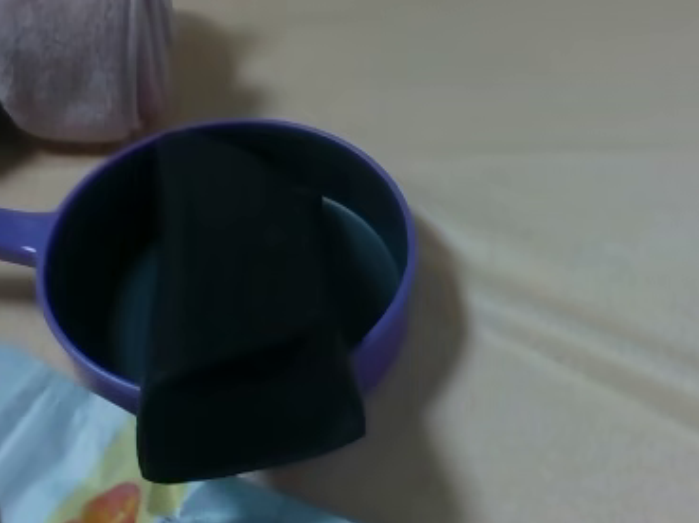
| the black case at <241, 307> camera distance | 36.9 centimeters |
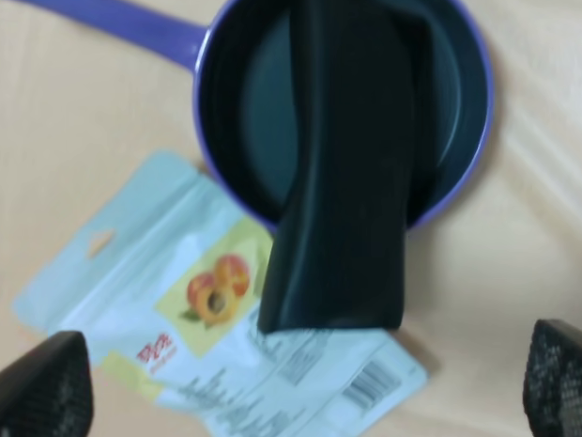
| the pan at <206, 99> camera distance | 28.2 centimeters |
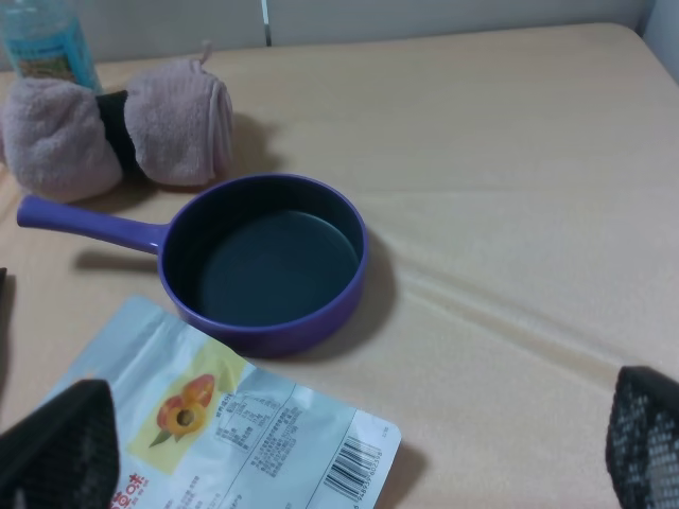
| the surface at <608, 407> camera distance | 40.3 centimeters |
